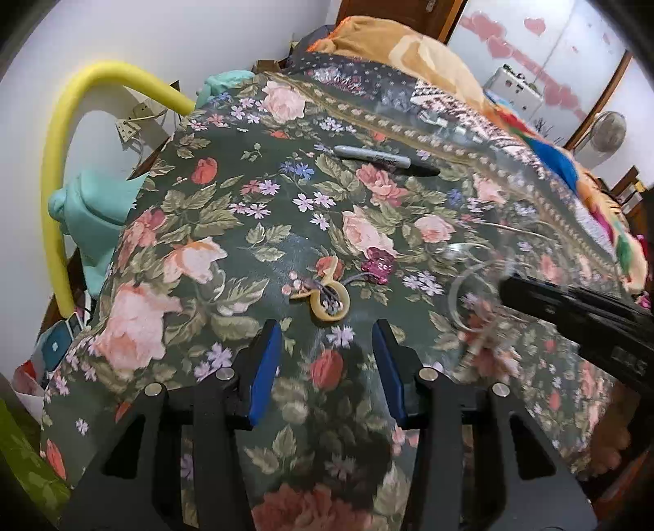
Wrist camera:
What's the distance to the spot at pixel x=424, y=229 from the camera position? 8.0 inches.
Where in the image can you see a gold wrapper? Not in this picture.
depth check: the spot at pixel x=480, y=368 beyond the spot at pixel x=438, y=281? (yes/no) No.
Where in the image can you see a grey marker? x=384, y=159
